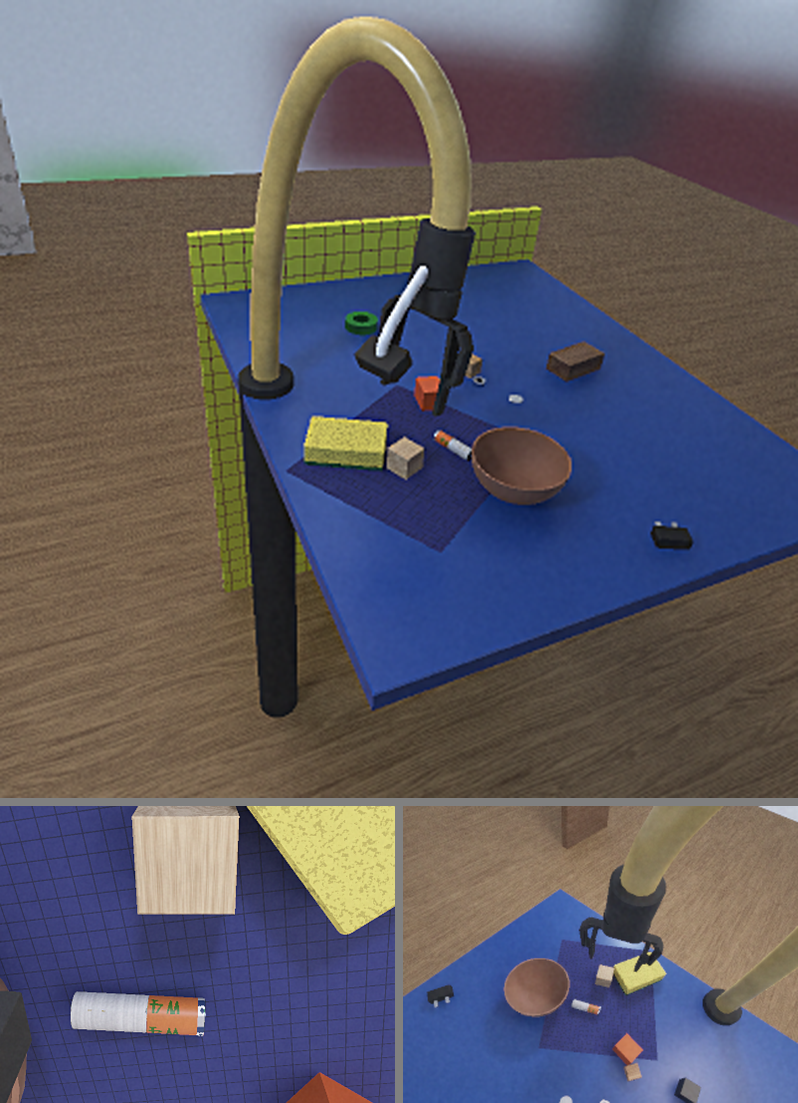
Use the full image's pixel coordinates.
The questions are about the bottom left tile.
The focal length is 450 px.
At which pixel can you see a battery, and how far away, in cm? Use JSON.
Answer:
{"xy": [138, 1013], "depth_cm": 21.6}

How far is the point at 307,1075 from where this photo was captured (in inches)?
10.11

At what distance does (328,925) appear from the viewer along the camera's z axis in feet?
0.693

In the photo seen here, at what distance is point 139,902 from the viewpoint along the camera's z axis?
166mm

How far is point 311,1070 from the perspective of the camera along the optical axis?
255 mm

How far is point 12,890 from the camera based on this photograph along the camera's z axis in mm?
203

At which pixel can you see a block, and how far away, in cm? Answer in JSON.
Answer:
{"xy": [186, 855], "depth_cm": 15.7}

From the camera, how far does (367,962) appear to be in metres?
0.221

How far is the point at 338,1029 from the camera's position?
9.47 inches

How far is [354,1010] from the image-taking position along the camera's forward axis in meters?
0.235
